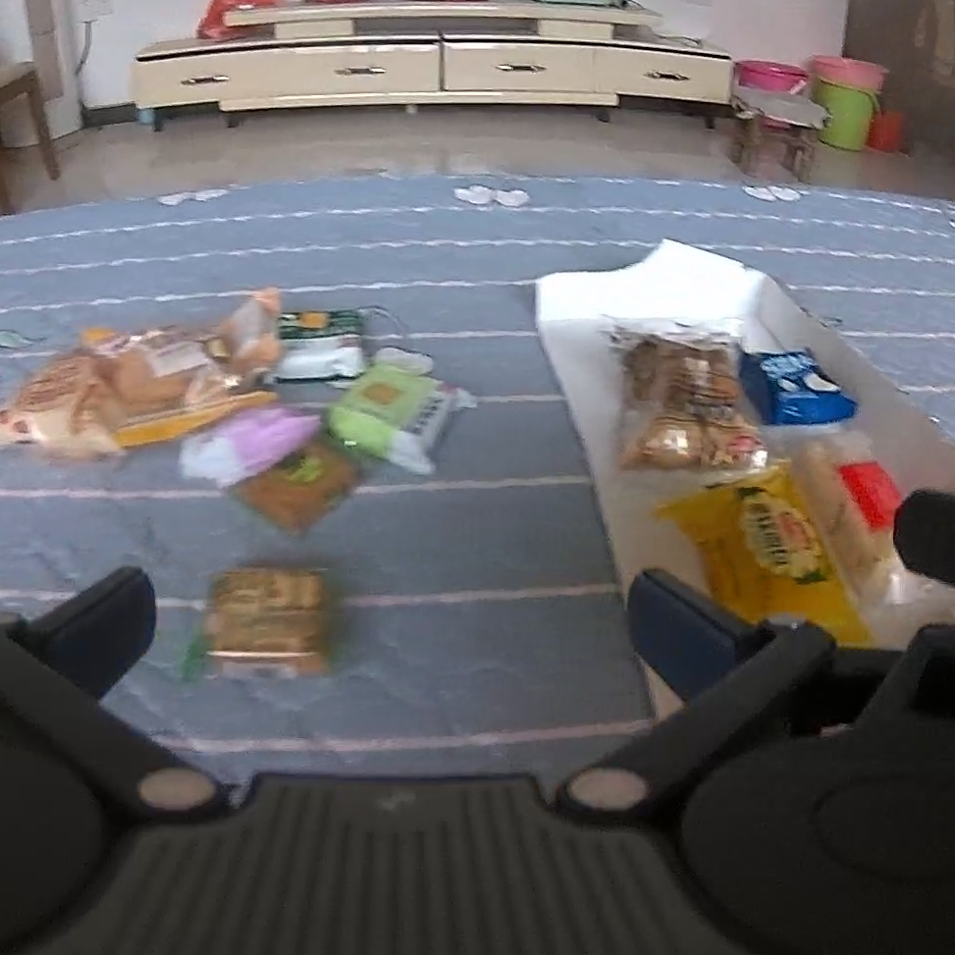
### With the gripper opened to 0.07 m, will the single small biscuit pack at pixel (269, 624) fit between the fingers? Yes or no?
Yes.

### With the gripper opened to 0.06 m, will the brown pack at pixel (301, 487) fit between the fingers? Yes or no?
Yes.

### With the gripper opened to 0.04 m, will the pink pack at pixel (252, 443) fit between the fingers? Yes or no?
Yes.

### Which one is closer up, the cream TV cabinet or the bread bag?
The bread bag is closest.

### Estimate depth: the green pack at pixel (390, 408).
It's about 0.353 m away.

